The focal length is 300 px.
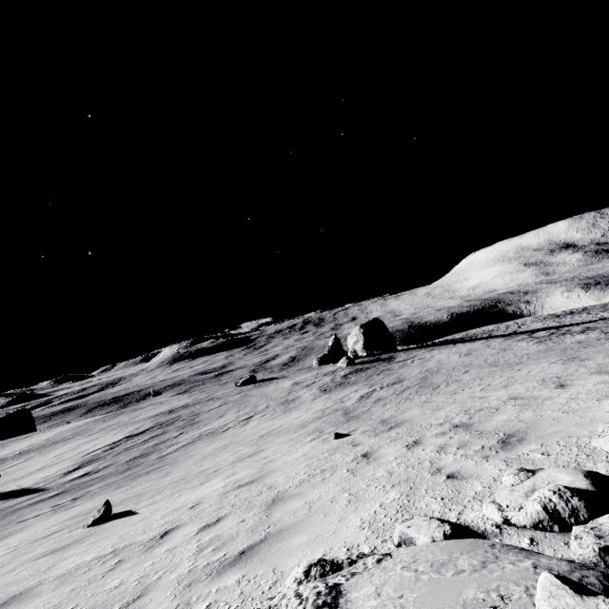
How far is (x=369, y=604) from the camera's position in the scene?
1739mm

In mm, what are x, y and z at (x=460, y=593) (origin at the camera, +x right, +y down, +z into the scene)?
(801, 1487, 1567)

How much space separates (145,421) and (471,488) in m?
37.8

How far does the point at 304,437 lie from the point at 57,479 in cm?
1802

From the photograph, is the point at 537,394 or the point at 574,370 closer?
the point at 537,394

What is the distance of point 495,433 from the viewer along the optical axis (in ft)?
17.6

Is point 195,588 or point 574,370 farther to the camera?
point 574,370

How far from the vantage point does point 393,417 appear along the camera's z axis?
10.4 m

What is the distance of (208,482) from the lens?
9.34 meters

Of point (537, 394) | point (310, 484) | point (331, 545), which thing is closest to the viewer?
point (331, 545)

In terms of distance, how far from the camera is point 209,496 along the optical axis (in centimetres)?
753

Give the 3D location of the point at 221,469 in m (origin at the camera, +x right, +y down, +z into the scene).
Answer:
(-2.96, 5.88, 10.84)

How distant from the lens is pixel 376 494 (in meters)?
4.29

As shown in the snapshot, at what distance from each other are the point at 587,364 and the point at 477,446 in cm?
677

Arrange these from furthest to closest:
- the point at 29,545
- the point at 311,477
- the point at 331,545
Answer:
the point at 29,545 > the point at 311,477 > the point at 331,545

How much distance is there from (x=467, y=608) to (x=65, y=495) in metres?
19.0

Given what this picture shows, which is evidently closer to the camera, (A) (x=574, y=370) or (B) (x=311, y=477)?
(B) (x=311, y=477)

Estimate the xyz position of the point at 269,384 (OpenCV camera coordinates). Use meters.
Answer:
(-4.38, 10.14, 38.41)

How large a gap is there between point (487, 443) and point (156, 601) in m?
4.94

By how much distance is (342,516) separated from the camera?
154 inches

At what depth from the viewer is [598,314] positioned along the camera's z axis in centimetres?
4344

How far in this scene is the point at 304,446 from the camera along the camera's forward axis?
1031 centimetres

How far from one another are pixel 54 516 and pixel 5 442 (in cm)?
6818
